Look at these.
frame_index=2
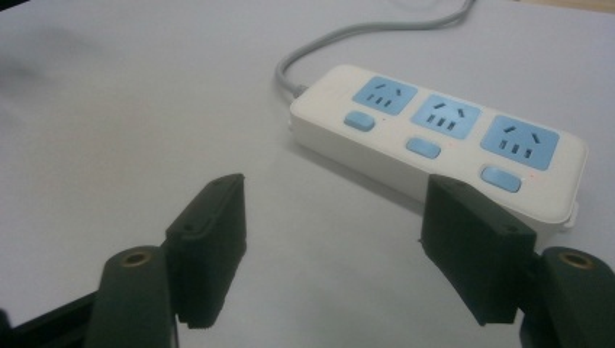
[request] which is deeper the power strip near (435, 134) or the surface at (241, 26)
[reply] surface at (241, 26)
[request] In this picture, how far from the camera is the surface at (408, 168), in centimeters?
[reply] 17.6
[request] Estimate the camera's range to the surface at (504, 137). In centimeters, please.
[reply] 17.8
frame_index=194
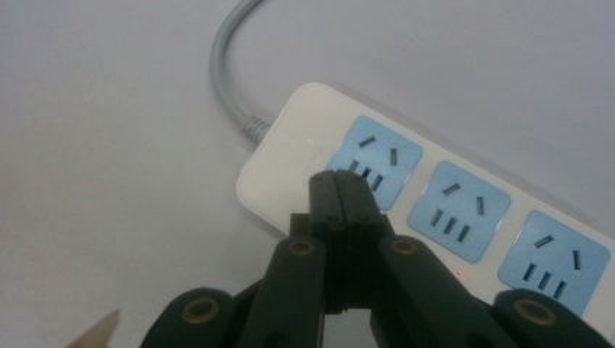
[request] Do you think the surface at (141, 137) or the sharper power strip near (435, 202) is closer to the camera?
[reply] sharper power strip near (435, 202)
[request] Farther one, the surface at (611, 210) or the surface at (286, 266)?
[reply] surface at (611, 210)
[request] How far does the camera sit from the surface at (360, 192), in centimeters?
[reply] 9.4
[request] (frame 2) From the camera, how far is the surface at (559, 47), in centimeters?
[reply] 28.7
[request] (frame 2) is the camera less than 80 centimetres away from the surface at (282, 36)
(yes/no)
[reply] yes
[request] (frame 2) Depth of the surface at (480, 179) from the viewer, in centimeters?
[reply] 16.2
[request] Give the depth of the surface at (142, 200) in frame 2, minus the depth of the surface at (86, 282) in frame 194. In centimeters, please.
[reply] 3.2
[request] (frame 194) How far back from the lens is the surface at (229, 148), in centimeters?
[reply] 18.2
